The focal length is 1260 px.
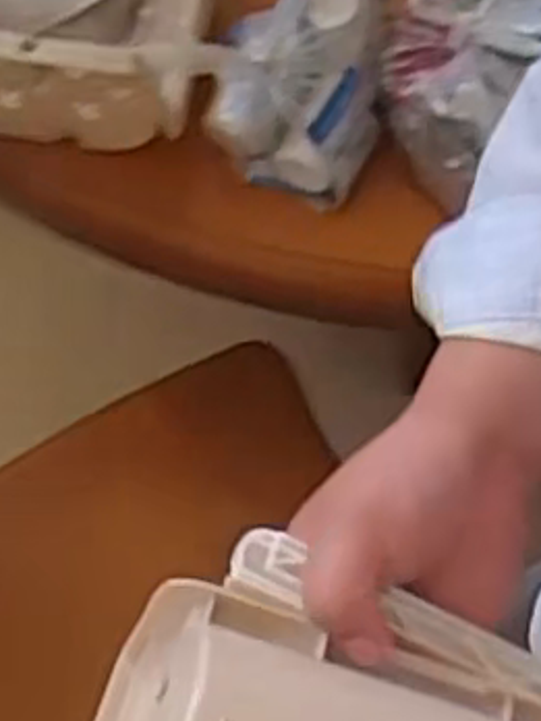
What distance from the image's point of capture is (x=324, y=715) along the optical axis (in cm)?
38.2

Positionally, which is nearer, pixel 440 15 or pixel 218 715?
pixel 218 715

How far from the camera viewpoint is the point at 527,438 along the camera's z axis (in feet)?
1.499

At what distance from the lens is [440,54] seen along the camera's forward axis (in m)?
0.748

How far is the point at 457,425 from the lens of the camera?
1.481 feet

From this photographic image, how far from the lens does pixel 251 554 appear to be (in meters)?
0.441

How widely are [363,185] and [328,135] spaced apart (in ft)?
0.182

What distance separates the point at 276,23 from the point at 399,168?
11.4cm

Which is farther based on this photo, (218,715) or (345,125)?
(345,125)

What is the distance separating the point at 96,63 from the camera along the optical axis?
68.7cm

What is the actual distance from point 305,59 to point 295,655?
0.434 m

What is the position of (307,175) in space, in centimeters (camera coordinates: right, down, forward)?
(2.2, -11.1, 76.8)

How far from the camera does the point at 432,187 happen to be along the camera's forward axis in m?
0.787

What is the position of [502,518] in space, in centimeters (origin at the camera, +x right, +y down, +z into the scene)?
(8.4, 5.8, 45.5)

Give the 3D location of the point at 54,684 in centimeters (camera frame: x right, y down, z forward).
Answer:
(-17.3, 26.1, 99.0)

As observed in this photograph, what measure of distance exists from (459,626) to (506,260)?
0.135 metres

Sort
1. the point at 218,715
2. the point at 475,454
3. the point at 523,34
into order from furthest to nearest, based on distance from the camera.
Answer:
the point at 523,34
the point at 475,454
the point at 218,715

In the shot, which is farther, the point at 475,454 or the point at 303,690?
the point at 475,454

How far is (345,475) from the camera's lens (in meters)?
0.453

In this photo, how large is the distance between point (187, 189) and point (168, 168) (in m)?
0.018

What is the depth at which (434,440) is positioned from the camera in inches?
17.70

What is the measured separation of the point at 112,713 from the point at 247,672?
0.326ft

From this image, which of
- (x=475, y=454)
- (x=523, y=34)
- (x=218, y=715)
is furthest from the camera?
(x=523, y=34)
